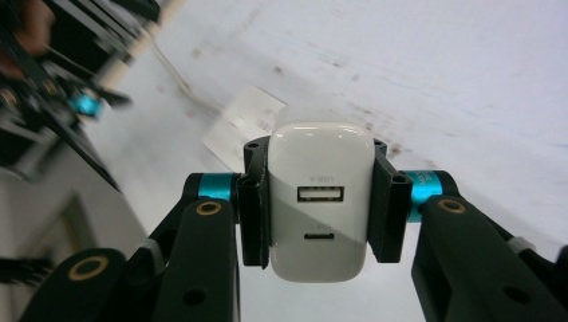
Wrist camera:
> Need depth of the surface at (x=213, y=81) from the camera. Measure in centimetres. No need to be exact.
About 40 cm.
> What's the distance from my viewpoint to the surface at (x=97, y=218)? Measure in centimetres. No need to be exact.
About 151 cm.
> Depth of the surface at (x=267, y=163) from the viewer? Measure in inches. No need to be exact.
About 4 in.
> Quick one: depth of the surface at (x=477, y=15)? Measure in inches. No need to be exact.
About 11 in.
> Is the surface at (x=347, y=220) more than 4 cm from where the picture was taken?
Yes.
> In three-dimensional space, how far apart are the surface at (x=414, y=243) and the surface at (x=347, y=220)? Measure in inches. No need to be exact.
About 6 in.
